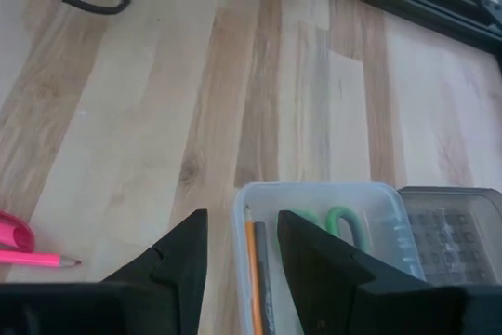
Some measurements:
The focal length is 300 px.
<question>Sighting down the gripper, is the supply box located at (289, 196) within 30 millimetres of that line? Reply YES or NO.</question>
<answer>NO</answer>
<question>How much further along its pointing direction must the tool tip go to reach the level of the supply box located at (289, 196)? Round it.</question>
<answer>11 centimetres</answer>
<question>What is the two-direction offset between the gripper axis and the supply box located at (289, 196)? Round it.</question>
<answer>right: 4 centimetres / down: 4 centimetres</answer>
